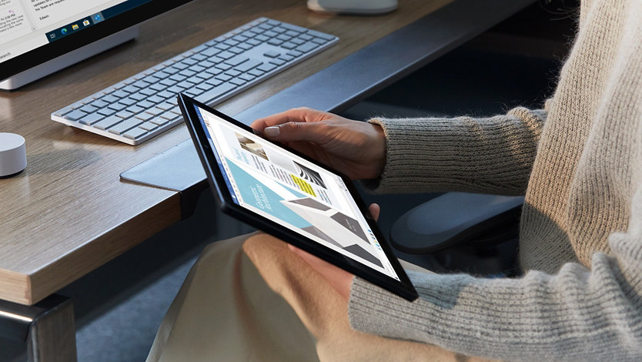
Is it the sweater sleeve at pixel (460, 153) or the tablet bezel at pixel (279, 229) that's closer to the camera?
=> The tablet bezel sits closer.
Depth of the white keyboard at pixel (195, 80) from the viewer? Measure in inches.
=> 58.6 in.
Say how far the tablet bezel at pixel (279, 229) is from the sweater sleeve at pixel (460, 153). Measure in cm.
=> About 42.7 cm, straight-line.
